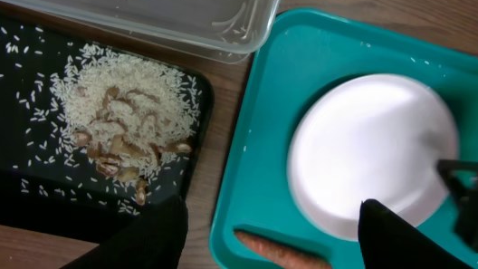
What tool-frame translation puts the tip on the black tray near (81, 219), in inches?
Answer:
left 8.0 inches, down 6.7 inches, forward 6.0 inches
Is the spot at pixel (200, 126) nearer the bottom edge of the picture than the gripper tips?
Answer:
no
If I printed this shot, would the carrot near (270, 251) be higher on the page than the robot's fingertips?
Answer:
no
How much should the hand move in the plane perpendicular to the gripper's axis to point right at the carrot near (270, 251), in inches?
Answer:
left 0.2 inches, down 8.8 inches
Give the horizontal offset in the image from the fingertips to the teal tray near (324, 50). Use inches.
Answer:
right 2.1 inches
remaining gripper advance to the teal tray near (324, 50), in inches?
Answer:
approximately 9.1 inches
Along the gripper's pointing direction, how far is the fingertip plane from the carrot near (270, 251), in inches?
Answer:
approximately 6.2 inches
